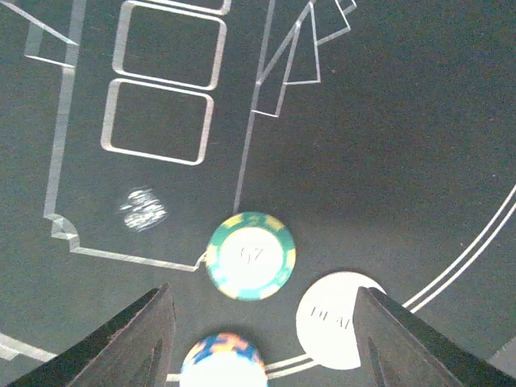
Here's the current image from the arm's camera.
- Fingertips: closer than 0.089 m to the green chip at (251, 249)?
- Yes
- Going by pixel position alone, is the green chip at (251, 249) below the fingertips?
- No
